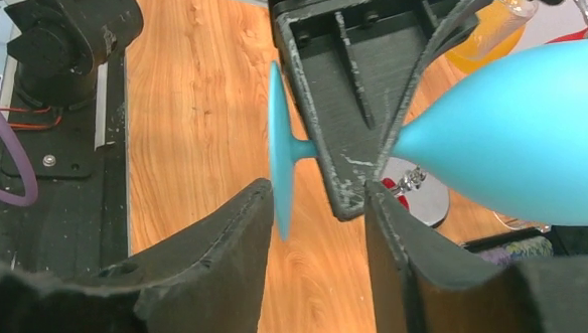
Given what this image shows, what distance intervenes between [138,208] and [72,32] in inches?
6.75

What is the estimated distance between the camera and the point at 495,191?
6.38 inches

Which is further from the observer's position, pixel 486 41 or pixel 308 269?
pixel 308 269

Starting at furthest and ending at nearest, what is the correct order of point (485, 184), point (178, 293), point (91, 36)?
1. point (91, 36)
2. point (485, 184)
3. point (178, 293)

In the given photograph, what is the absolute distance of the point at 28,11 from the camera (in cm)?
33.6

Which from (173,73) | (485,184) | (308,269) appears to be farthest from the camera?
(173,73)

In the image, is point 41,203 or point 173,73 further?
point 173,73

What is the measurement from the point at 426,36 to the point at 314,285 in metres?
0.349

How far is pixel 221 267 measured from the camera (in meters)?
0.089

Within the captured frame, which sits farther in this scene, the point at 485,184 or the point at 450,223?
the point at 450,223

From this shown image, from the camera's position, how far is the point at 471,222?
63.3 cm

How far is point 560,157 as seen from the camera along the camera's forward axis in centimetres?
14.5

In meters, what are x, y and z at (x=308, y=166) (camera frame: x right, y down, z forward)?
(0.020, -0.001, 0.550)

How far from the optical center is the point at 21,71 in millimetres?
410

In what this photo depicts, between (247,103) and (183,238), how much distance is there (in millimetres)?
472

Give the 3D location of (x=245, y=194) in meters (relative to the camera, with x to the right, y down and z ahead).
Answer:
(-0.014, 0.008, 0.129)

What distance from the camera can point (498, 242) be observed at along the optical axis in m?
0.580

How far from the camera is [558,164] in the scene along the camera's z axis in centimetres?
14.6

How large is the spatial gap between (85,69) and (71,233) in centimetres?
14.2

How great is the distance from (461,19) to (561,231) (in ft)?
1.965

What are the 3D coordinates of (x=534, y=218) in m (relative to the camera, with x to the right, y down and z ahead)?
(0.097, 0.021, 0.167)

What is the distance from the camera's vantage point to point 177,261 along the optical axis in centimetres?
8.3

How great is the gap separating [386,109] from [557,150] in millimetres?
65
